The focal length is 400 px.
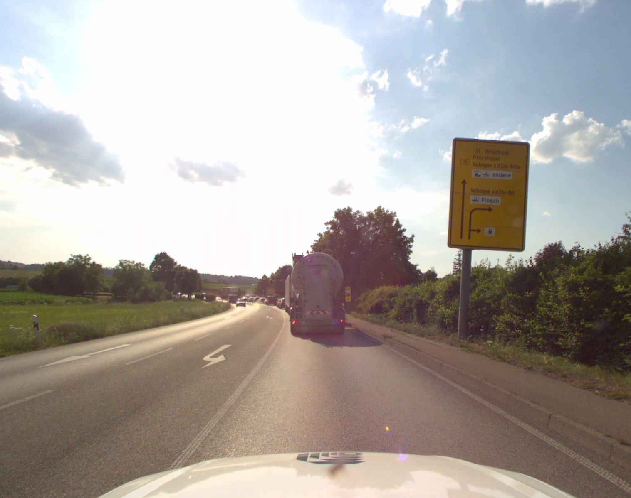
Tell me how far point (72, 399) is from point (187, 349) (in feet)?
21.1

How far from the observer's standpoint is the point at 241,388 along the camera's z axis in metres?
6.83

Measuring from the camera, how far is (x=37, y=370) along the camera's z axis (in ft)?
28.8

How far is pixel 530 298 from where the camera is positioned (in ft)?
31.8

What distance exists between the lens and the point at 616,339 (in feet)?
23.1

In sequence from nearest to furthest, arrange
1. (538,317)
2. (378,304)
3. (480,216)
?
(538,317) < (480,216) < (378,304)

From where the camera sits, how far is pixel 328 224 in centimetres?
5097

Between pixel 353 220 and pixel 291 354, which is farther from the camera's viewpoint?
pixel 353 220

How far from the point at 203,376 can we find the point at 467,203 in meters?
9.73

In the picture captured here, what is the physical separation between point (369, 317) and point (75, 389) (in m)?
22.4

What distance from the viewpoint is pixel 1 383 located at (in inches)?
283

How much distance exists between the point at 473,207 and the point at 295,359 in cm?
758

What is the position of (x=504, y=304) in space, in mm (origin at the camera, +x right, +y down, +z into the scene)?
(5294, 1536, 11060)

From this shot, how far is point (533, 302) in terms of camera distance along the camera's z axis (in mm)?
9725

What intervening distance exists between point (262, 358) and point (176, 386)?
3.60m

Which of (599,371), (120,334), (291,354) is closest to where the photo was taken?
(599,371)

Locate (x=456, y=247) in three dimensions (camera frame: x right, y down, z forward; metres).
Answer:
(4.59, -0.02, 13.10)

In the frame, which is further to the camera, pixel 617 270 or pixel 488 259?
pixel 488 259

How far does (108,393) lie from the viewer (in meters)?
6.60

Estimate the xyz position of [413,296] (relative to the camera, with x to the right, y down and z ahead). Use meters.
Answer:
(5.36, 2.58, 21.70)

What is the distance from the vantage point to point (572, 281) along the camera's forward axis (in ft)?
26.3

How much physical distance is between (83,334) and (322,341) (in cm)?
908

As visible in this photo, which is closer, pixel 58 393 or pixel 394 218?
pixel 58 393
